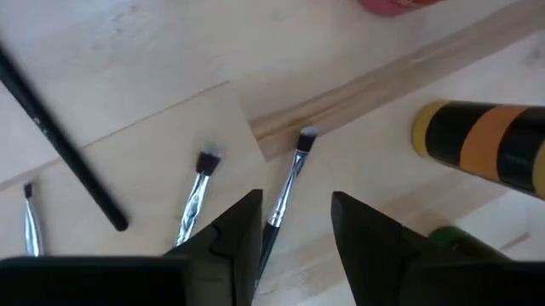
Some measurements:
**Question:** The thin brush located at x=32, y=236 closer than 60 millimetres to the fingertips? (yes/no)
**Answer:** No.

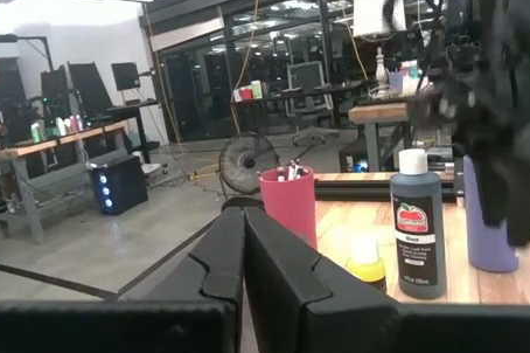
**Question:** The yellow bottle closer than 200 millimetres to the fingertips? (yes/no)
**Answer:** No.

